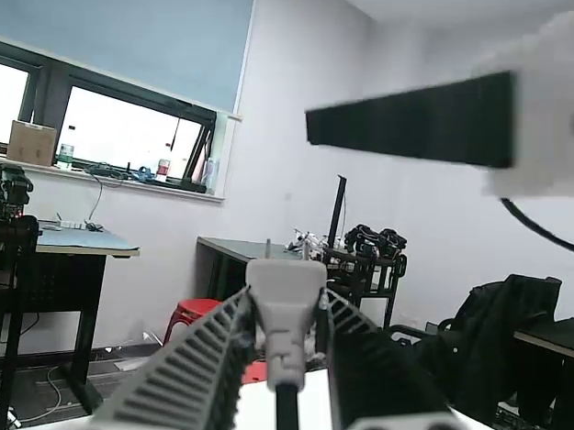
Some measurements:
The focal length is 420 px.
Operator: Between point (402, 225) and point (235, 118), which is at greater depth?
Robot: Point (402, 225)
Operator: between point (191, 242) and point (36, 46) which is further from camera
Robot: Point (191, 242)
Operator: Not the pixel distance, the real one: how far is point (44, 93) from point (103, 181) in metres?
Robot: 0.46 m
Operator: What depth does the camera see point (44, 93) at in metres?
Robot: 1.85 m
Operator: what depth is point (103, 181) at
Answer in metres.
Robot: 1.97 m
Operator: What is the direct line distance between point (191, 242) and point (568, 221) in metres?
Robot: 1.89 m
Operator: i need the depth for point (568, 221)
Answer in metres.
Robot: 2.03 m
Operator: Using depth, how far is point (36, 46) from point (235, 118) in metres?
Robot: 0.98 m
